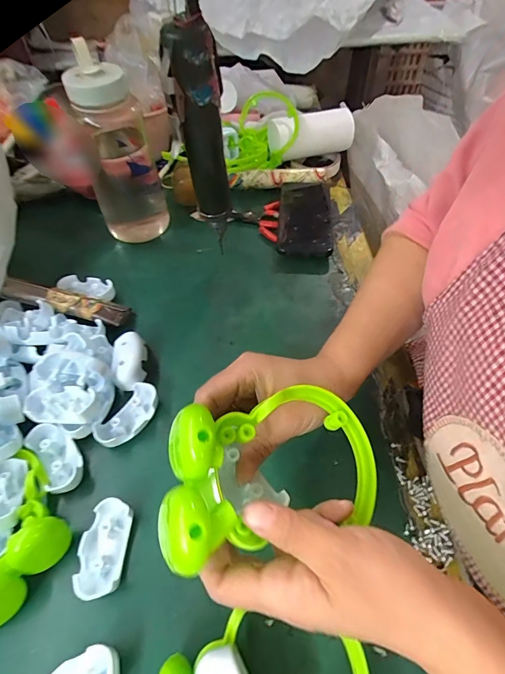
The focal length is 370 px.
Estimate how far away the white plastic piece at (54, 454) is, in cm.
33.8
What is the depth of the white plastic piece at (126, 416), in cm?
36.4
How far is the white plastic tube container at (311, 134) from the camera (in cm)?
63.8
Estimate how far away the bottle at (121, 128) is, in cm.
47.2
